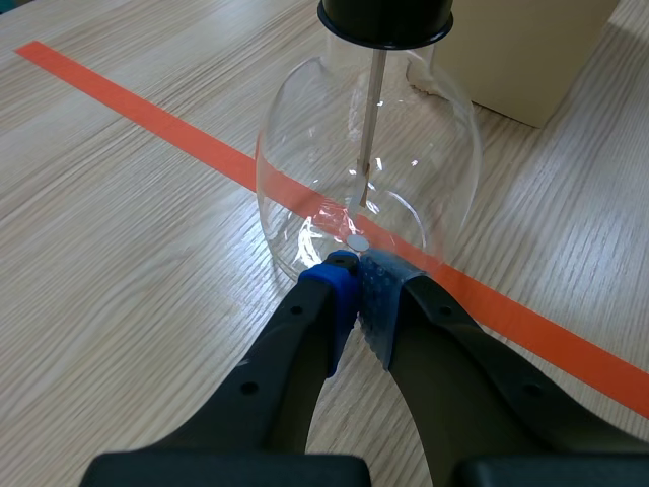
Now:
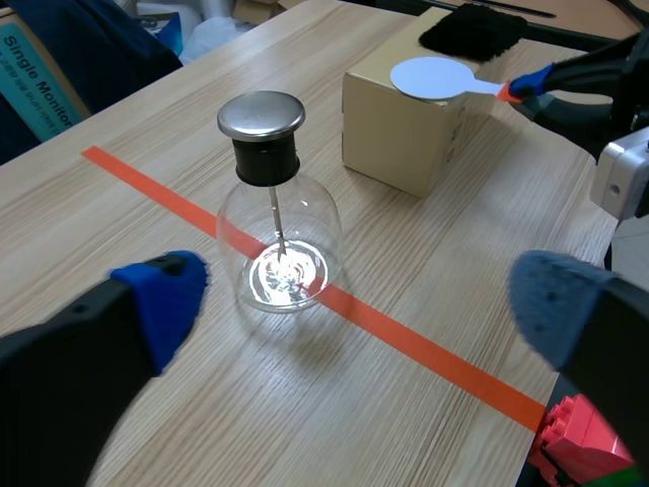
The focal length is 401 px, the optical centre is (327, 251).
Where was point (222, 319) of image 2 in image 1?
[256, 310]
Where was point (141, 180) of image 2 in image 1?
[110, 91]
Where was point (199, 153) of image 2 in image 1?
[197, 56]
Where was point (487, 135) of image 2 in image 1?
[608, 45]
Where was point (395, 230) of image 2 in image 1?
[510, 173]
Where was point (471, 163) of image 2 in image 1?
[595, 82]
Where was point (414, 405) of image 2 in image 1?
hidden
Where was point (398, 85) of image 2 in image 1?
out of view
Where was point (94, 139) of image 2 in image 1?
[36, 32]
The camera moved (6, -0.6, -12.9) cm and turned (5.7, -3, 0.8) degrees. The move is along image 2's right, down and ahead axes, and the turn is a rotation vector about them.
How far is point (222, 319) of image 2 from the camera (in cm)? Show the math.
In image 1: (256, 310)
Lens distortion: small
Without the rotation = (256, 310) rotated by (-5.7, 3, -0.8) degrees = (277, 352)
Parallax in x = 277 - 222 = 55 px
Pixels from centre = 277 - 327 = -50 px
Depth = (focal length · move right - pixels from centre · move ahead) / parallax = (401 · 6 - (-50) · (-12.9)) / 55 = (2406 - 645) / 55 = 1761 / 55 = 32.0 cm
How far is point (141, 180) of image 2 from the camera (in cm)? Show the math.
In image 1: (110, 91)
Lens distortion: small
Without the rotation = (110, 91) rotated by (-5.7, 3, -0.8) degrees = (141, 142)
Parallax in y = 142 - 180 = -38 px
Pixels from centre = 142 - 251 = -109 px
Depth = (focal length · move down - pixels from centre · move ahead) / parallax = (401 · (-0.6) - (-109) · (-12.9)) / (-38) = (-240.6 - 1406.1) / (-38) = -1646.7 / (-38) = 43.3 cm
